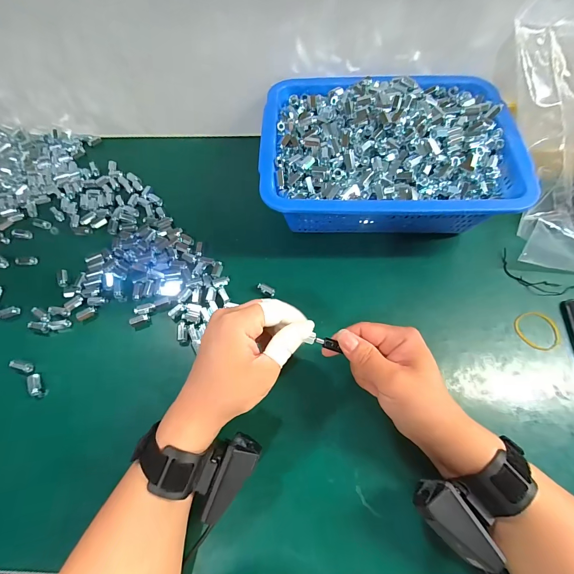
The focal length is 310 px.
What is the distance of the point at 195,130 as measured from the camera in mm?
526

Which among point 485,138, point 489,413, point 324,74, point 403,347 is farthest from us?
point 324,74

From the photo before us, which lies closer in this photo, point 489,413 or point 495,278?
point 489,413

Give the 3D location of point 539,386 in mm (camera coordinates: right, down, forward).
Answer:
(274, 108, 335)

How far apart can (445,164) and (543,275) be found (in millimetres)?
192

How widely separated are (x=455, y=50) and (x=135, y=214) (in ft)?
1.590

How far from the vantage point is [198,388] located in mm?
254

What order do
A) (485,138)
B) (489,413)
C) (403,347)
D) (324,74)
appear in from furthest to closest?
(324,74) → (485,138) → (489,413) → (403,347)

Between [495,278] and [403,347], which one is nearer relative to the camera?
[403,347]

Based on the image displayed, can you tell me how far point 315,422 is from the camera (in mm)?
324

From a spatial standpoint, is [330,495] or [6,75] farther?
[6,75]

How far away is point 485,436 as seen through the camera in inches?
10.27

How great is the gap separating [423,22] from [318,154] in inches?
8.32

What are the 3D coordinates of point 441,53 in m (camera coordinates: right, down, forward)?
(0.202, -0.306, 0.405)

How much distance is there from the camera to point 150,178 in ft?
1.579

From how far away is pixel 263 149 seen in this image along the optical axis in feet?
1.220

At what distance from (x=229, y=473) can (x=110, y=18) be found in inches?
21.26

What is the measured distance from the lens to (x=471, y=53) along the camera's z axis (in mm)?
404

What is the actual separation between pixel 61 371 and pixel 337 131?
429 mm

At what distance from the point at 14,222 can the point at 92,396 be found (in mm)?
297

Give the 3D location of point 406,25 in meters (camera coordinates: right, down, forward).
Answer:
(0.148, -0.323, 0.382)

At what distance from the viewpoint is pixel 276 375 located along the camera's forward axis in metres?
0.264

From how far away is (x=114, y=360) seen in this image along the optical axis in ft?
1.195
